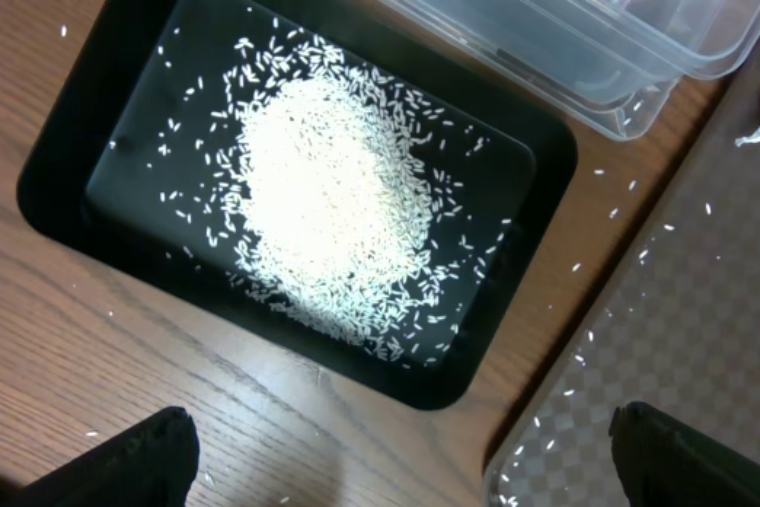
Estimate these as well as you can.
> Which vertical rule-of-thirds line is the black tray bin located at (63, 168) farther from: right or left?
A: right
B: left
A
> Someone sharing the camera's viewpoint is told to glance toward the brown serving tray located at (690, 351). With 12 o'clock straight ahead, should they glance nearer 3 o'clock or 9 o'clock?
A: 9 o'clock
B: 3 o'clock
B
